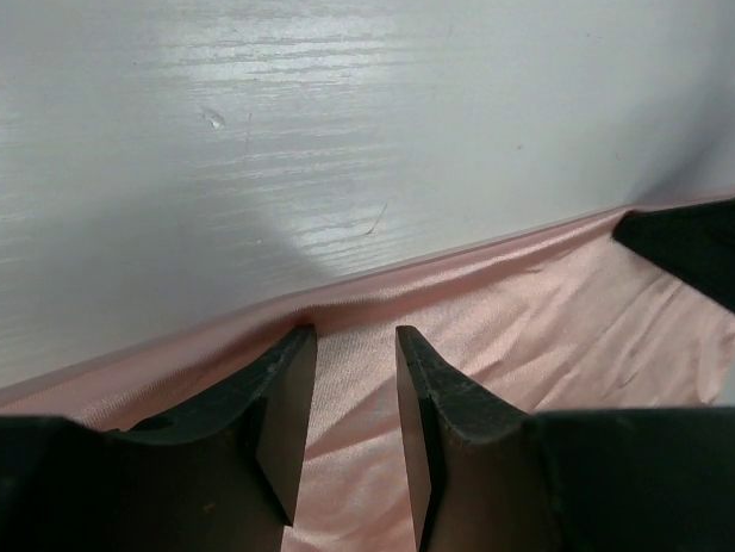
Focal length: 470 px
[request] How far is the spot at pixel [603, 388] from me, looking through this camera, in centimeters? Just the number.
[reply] 27
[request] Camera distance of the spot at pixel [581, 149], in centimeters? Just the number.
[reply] 19
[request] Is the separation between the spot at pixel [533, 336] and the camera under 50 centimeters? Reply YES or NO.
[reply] YES
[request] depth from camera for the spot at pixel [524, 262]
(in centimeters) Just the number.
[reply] 19
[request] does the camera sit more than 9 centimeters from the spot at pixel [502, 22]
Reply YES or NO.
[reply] YES
